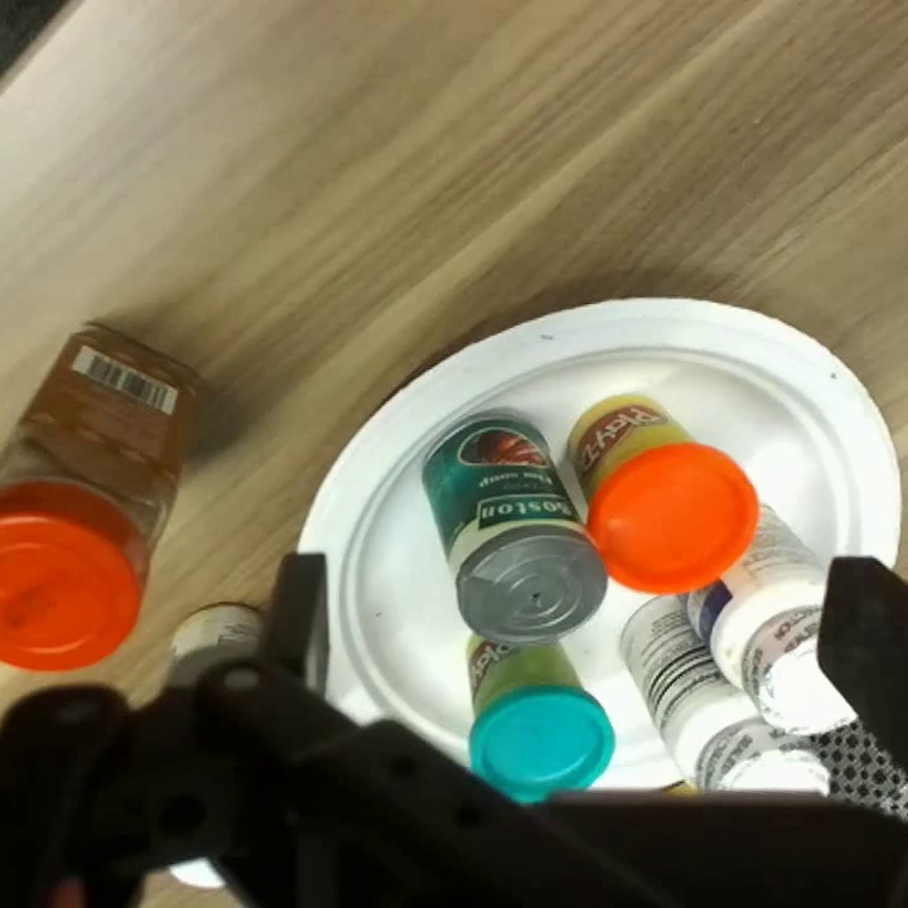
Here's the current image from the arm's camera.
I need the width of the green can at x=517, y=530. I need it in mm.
41 millimeters.

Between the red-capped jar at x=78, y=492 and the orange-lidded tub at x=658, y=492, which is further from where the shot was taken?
The orange-lidded tub.

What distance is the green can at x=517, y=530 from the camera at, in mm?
262 millimeters.

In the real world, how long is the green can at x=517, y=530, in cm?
7.5 centimeters.

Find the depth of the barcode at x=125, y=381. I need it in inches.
10.4 inches.

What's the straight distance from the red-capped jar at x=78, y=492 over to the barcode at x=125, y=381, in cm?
6.3 centimeters.

